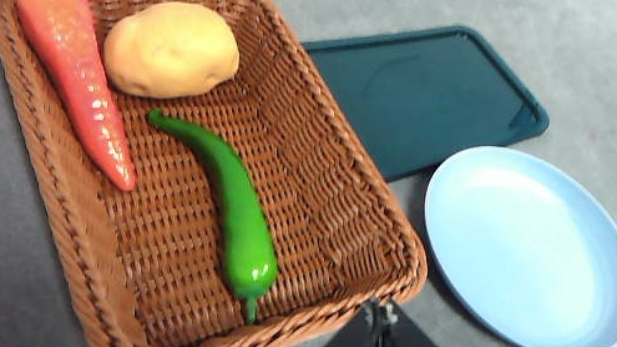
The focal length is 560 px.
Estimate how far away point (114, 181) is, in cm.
35.9
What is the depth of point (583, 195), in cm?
52.1
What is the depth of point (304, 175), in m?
0.416
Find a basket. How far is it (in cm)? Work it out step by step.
Position in the image: (334, 216)
Edges: (46, 208), (330, 92)
Apparent span = sqrt((330 - 46)**2 + (208 - 92)**2) = 307 px
Physical span ~ 20.1 cm
Distance from the camera = focal length * physical span / apparent span = 560 * 20.1 / 307 = 36.7 cm
